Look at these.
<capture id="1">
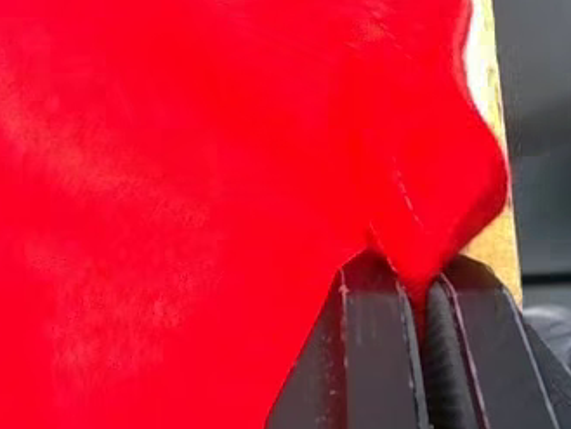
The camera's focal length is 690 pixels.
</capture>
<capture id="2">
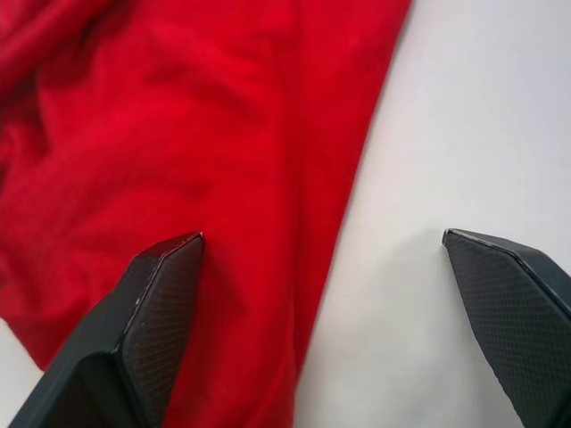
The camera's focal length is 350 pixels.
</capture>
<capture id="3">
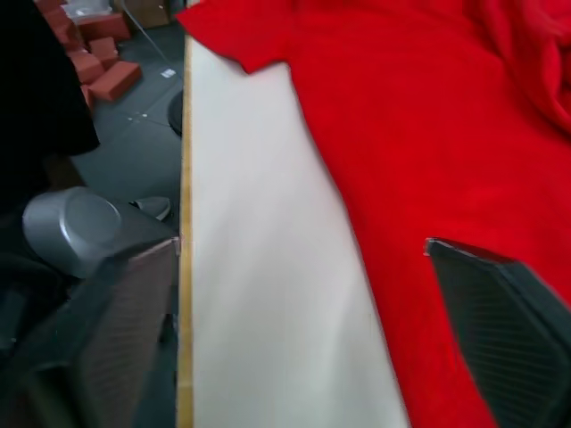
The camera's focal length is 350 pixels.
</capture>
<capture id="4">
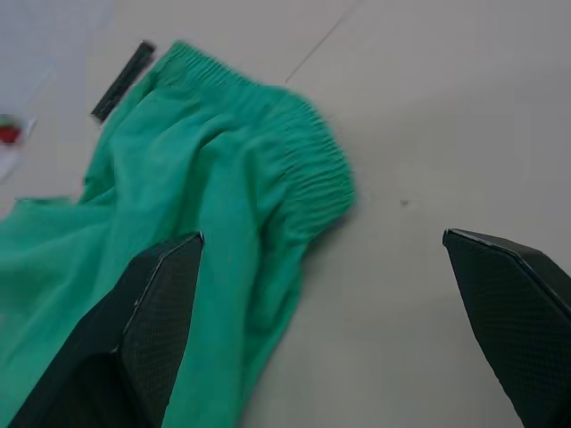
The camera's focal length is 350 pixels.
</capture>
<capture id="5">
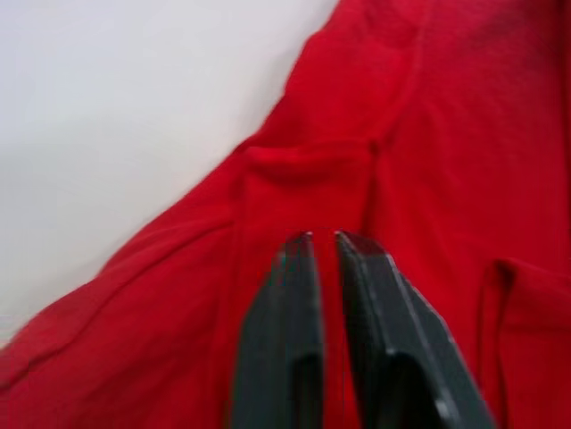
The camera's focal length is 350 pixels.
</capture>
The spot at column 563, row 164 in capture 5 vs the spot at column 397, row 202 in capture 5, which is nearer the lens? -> The spot at column 397, row 202 in capture 5
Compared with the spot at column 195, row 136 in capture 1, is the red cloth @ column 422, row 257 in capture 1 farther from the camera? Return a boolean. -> False
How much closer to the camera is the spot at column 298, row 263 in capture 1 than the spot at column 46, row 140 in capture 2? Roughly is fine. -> 2 cm
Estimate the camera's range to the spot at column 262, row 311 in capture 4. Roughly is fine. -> Roughly 15 cm
